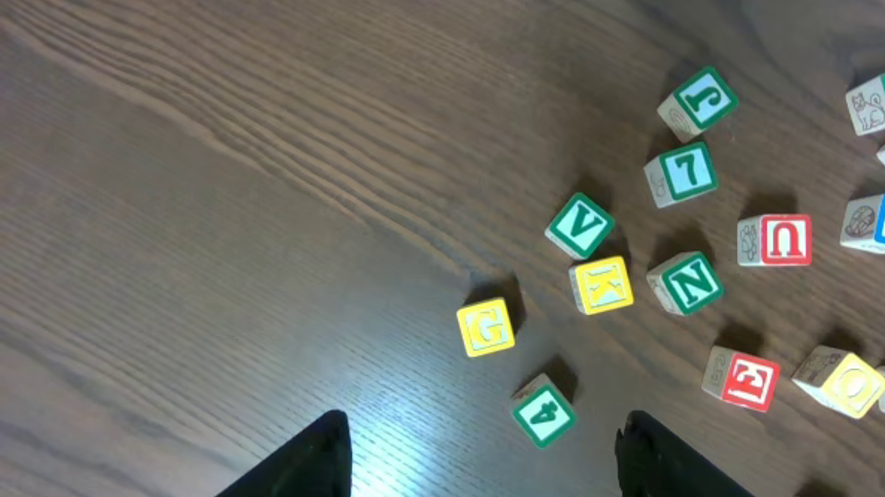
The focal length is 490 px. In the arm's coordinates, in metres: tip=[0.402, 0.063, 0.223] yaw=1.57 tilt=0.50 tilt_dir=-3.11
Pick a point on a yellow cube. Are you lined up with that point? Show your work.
Yellow cube: pixel (482, 317)
Spot straight below the gripper: (484, 337)
Gap right in the image ≈ -0.001 m
Gap up in the image ≈ 0.012 m
Image right, in the arm's axes = (cos(yaw), sin(yaw)) = (cos(1.57), sin(1.57)) = (0.001, 1.000)
Image up, in the arm's axes = (-sin(yaw), cos(yaw)) = (-1.000, 0.001)
Move = gap right · image right + gap up · image up = -0.001 · (0.001, 1.000) + 0.012 · (-1.000, 0.001) = (-0.012, -0.001) m
Goal = tip + move = (0.402, 0.063) + (-0.012, -0.001) = (0.390, 0.062) m
Distance to move = √((-0.012)² + (-0.001)²) = 0.012 m
Lined up (within 0.02 m)? 0.012 < 0.02, so yes
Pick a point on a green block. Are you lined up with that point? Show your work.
Green block: pixel (582, 224)
Spot straight below the gripper: (484, 337)
Gap right in the image ≈ 0.059 m
Gap up in the image ≈ 0.069 m
Image right, in the arm's axes = (cos(yaw), sin(yaw)) = (cos(1.57), sin(1.57)) = (0.001, 1.000)
Image up, in the arm's axes = (-sin(yaw), cos(yaw)) = (-1.000, 0.001)
Move = gap right · image right + gap up · image up = 0.059 · (0.001, 1.000) + 0.069 · (-1.000, 0.001) = (-0.069, 0.059) m
Goal = tip + move = (0.402, 0.063) + (-0.069, 0.059) = (0.333, 0.122) m
Distance to move = √((-0.069)² + 0.059²) = 0.091 m
Lined up (within 0.02 m)? 0.091 ≥ 0.02, so no
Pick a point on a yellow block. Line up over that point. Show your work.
Yellow block: pixel (854, 387)
Spot straight below the gripper: (484, 337)
Gap right in the image ≈ 0.221 m
Gap up in the image ≈ -0.027 m
Image right, in the arm's axes = (cos(yaw), sin(yaw)) = (cos(1.57), sin(1.57)) = (0.001, 1.000)
Image up, in the arm's axes = (-sin(yaw), cos(yaw)) = (-1.000, 0.001)
Move = gap right · image right + gap up · image up = 0.221 · (0.001, 1.000) + (-0.027) · (-1.000, 0.001) = (0.027, 0.221) m
Goal = tip + move = (0.402, 0.063) + (0.027, 0.221) = (0.429, 0.284) m
Distance to move = √(0.027² + 0.221²) = 0.223 m
Lined up before the move (within 0.02 m)? 0.223 ≥ 0.02, so no
